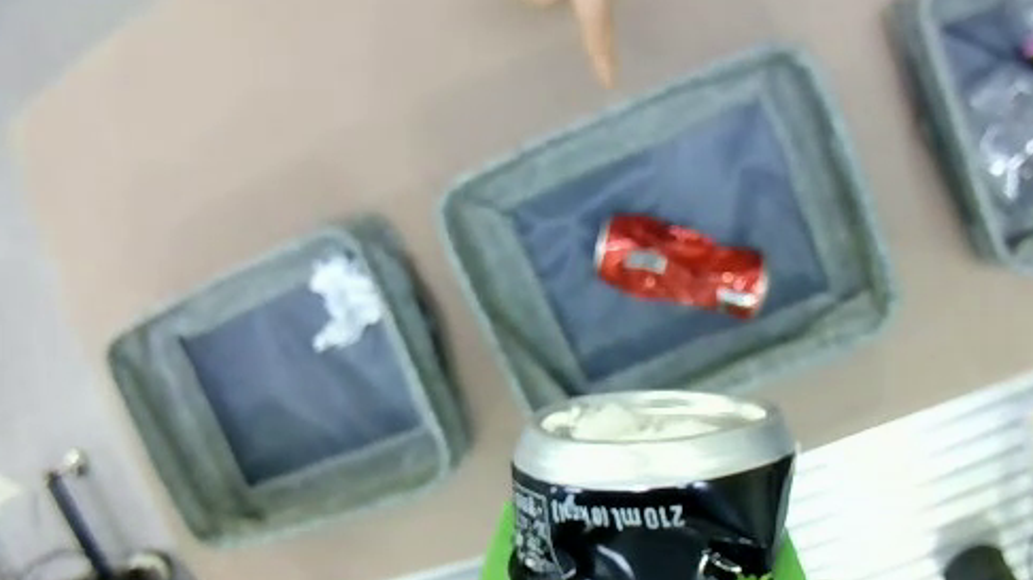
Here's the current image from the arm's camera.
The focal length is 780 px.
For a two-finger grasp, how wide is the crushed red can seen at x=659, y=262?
6 cm
